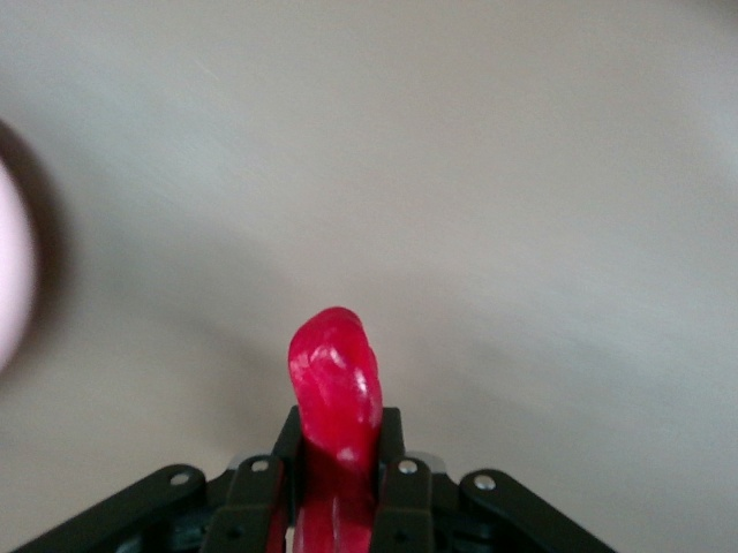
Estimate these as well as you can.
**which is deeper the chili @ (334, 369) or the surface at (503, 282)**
the surface at (503, 282)

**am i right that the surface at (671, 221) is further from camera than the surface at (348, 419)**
yes

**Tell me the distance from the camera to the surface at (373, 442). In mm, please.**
134 millimetres

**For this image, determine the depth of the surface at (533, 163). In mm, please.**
261 millimetres

